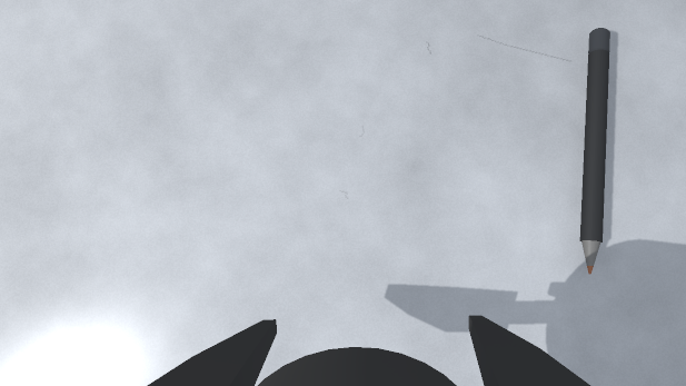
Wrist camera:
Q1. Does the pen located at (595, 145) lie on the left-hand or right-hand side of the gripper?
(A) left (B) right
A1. B

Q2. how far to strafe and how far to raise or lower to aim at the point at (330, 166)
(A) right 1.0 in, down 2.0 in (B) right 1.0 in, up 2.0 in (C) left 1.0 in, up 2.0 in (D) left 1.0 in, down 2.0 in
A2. C

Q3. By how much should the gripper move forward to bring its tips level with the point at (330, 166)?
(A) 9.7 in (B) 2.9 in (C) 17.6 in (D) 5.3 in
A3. B

